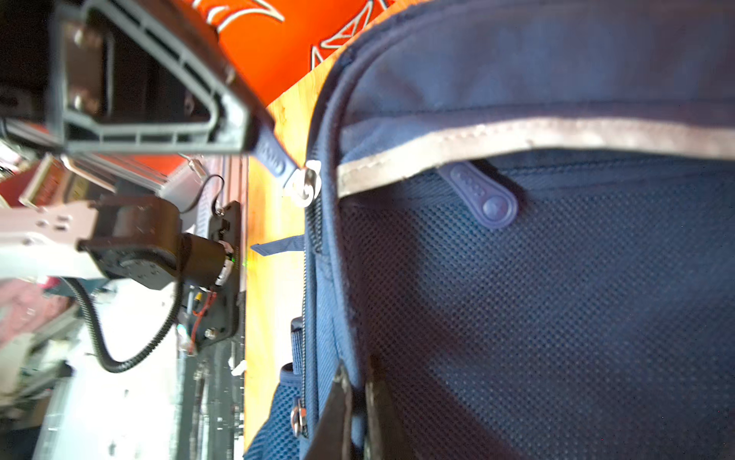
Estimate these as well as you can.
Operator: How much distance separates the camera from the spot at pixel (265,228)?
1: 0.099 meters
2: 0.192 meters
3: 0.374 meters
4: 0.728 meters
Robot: 3
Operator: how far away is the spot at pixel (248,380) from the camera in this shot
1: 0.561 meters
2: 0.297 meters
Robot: 2
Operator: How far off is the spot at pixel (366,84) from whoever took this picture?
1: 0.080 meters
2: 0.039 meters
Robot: 1
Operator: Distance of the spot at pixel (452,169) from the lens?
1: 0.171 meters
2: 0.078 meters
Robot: 2
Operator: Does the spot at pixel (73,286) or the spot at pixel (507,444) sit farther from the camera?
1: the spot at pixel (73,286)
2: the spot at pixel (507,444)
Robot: 1
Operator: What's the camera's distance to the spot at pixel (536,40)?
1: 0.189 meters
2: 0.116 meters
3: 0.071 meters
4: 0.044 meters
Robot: 3
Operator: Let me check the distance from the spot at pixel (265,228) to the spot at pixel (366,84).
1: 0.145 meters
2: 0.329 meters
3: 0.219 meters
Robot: 2
